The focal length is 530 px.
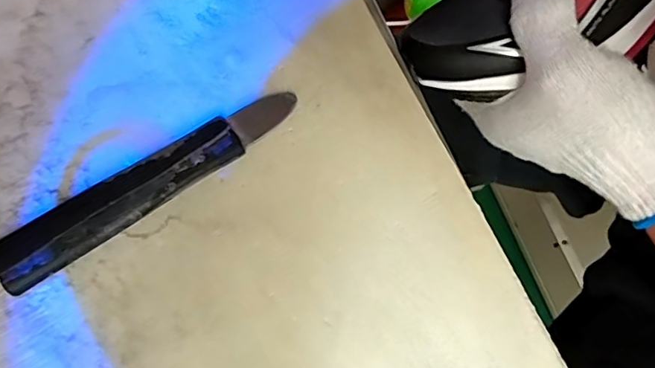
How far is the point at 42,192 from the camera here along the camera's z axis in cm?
27.6

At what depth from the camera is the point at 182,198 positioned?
277 mm

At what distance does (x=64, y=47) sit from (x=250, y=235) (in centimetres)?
15.6

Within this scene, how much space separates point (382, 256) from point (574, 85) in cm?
12.5

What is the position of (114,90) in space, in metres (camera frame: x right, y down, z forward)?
(-0.120, -0.053, 0.297)

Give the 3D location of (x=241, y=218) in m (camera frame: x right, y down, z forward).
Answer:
(-0.045, 0.018, 0.275)

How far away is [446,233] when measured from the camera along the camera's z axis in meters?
0.271

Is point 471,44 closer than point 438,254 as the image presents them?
No

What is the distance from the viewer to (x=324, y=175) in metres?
0.281

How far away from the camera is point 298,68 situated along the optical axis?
30.1cm

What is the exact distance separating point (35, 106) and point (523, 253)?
81.7 centimetres

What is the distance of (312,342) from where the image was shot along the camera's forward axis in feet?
0.836

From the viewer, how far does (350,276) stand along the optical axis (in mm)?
264

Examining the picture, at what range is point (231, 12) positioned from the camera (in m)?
0.314

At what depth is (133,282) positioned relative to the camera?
0.862 ft

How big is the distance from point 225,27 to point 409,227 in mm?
159

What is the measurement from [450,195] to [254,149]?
0.354 ft

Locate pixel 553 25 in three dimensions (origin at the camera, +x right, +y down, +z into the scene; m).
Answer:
(0.113, -0.079, 0.261)

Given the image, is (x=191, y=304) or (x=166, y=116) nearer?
(x=191, y=304)

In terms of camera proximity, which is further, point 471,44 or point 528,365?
point 471,44

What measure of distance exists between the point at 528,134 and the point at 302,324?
157mm
